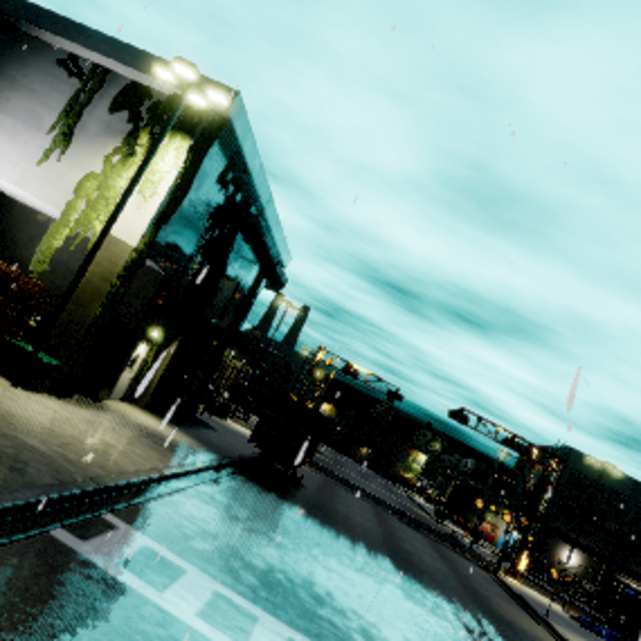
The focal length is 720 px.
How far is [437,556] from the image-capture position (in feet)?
140

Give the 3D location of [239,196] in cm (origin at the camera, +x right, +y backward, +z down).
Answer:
(-368, -3077, -552)

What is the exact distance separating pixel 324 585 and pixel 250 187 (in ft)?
52.1

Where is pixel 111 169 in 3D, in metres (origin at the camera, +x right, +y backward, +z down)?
(-6.77, -21.94, -4.86)

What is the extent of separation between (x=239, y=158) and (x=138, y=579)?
685 inches

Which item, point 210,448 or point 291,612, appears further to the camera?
point 210,448

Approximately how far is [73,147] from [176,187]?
12.7ft

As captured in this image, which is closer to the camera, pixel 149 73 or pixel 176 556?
pixel 176 556

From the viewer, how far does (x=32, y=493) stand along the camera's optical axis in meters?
11.0

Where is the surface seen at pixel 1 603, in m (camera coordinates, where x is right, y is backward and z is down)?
(-3.44, -7.85, 2.95)

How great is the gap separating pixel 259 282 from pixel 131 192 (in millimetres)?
21977

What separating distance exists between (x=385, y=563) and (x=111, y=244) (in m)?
15.5

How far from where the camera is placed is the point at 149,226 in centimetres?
2142

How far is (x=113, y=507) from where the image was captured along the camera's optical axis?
13839 mm

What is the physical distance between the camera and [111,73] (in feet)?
74.0

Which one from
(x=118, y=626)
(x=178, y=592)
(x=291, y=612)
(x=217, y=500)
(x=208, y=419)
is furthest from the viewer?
(x=208, y=419)

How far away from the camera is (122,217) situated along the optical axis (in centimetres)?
2128

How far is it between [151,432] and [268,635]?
45.4 feet

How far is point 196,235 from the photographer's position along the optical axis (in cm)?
2817

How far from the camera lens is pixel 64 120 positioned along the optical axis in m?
22.3

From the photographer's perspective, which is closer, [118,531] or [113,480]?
[118,531]

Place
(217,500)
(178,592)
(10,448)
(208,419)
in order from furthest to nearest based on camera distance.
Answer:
(208,419) > (217,500) > (10,448) > (178,592)

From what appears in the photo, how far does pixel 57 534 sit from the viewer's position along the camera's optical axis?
1090cm
